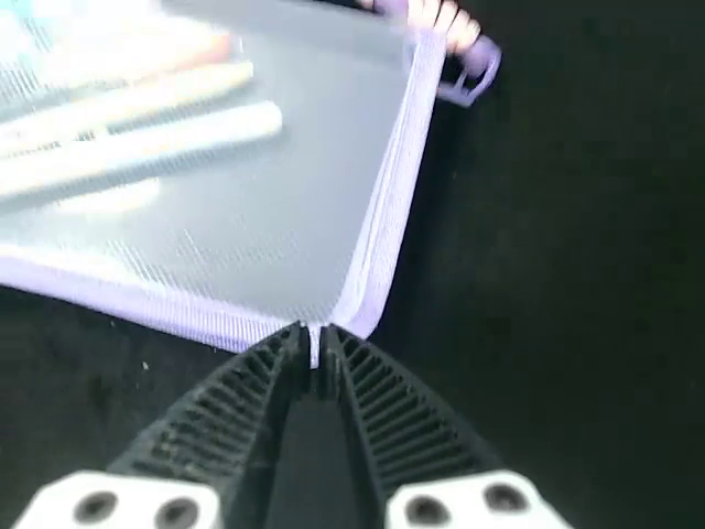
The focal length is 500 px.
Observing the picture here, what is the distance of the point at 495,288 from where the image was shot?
0.611 feet

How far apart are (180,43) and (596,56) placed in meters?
0.17

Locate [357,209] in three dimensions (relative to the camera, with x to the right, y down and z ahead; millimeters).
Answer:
(5, -19, 196)

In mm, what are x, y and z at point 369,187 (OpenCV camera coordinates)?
(10, -28, 197)

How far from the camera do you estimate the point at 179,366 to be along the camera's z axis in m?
0.18

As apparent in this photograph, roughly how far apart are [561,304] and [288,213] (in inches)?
4.28

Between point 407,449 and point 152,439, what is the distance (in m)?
0.04

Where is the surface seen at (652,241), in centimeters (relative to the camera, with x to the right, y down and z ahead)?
(11.6, -0.6, 18.9)

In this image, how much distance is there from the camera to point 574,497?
17.1cm

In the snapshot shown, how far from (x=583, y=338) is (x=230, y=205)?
14.2 cm

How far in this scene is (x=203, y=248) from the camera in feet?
0.64

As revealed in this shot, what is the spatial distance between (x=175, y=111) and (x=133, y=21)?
0.05m

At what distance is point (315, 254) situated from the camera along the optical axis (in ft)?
0.63

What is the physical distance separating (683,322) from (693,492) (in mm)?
59

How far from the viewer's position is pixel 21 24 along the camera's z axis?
216 mm

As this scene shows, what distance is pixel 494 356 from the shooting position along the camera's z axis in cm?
18.1

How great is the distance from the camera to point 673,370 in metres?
0.18

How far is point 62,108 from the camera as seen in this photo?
20.6 cm
